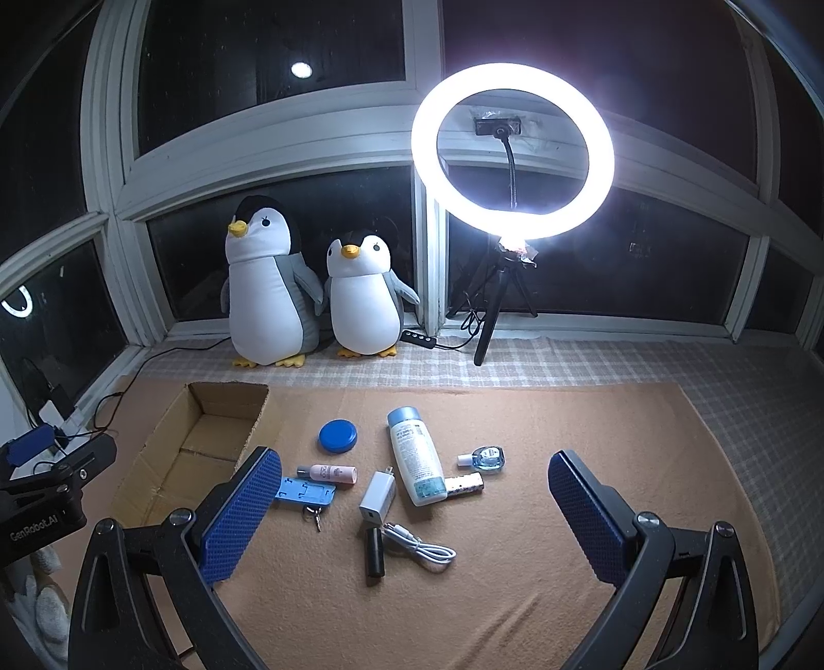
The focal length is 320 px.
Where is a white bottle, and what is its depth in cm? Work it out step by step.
Position in the image: (416, 455)
Opposite edges: (396, 461), (435, 450)
Size in the image = √((435 - 396)² + (461 - 450)²) = 41 px
True size ≈ 4.7 cm
Depth = focal length × true size / size in the image = 320 × 4.7 / 41 = 36.7 cm
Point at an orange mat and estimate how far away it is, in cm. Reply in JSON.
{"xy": [515, 592], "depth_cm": 23.7}
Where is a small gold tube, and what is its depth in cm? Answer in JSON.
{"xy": [463, 485], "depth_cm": 33.5}
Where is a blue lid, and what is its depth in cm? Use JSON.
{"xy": [338, 436], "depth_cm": 39.7}
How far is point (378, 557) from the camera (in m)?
0.27
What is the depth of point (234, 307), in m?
0.50
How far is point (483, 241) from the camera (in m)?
0.53
